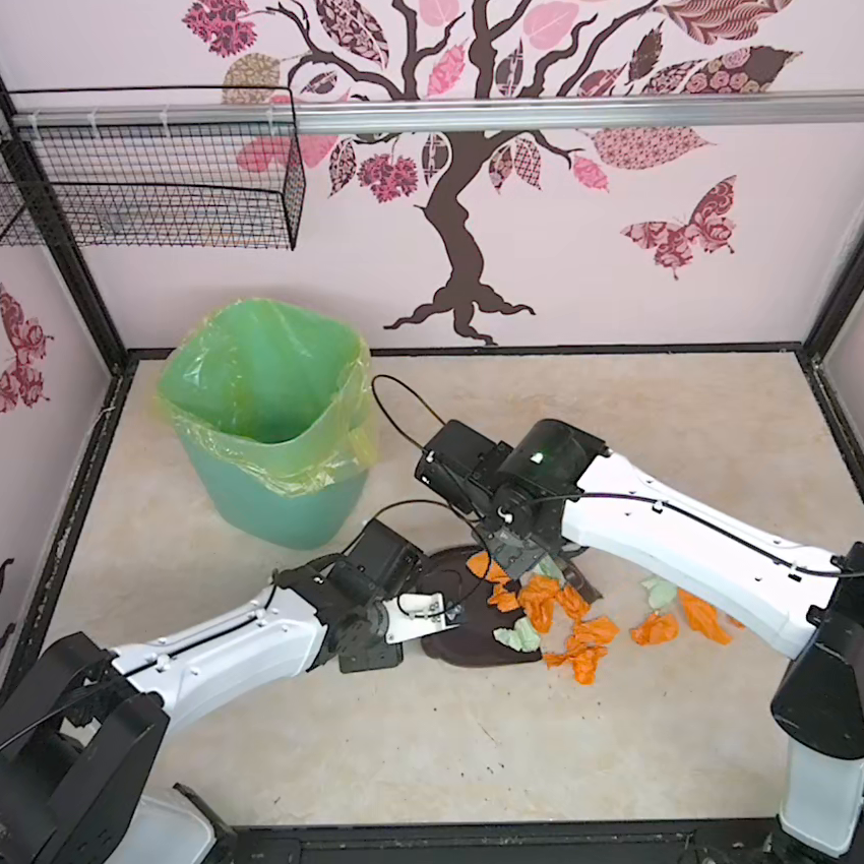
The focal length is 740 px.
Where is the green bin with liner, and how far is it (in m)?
(270, 405), 1.075 m
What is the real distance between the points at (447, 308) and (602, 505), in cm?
74.1
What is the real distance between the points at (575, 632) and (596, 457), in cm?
42.8
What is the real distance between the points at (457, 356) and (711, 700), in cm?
64.4
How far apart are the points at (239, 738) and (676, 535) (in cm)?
60.2
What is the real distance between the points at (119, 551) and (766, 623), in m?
0.83
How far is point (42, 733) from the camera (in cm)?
47.0
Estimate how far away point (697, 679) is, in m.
0.89
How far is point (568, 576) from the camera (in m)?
0.86
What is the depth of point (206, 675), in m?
0.50
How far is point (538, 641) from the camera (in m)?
0.91
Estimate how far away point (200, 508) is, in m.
1.04
